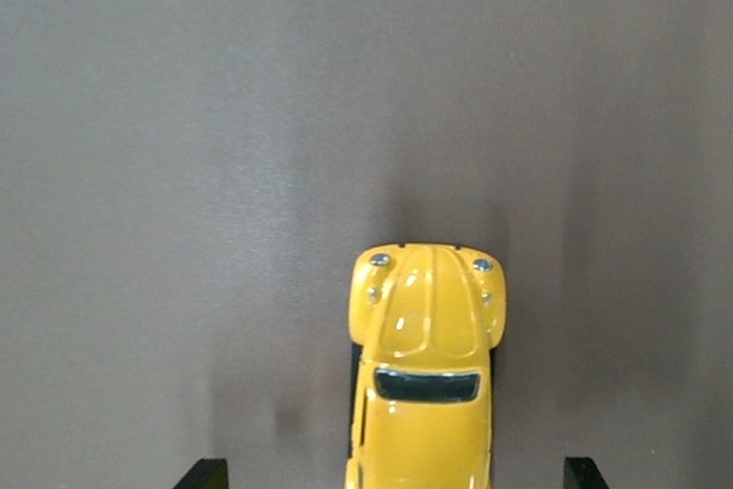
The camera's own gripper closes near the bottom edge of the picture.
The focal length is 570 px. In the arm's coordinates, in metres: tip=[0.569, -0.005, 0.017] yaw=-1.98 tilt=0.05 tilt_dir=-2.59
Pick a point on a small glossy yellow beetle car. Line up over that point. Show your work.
Small glossy yellow beetle car: at (422, 416)
Where the gripper would land: (397, 468)
Gap right in the image ≈ 0.007 m
Gap up in the image ≈ 0.018 m
Image right, in the arm's axes = (cos(yaw), sin(yaw)) = (cos(-1.98), sin(-1.98)) = (-0.398, -0.917)
Image up, in the arm's axes = (-sin(yaw), cos(yaw)) = (0.917, -0.398)
Move = gap right × image right + gap up × image up = 0.007 × (-0.398, -0.917) + 0.018 × (0.917, -0.398) = (0.014, -0.014) m
Goal = tip + move = (0.569, -0.005) + (0.014, -0.014) = (0.583, -0.019) m
Distance to move = √(0.014² + (-0.014)²) = 0.01980 m
Lined up to begin with (within 0.02 m)? 0.01980 < 0.02, so yes
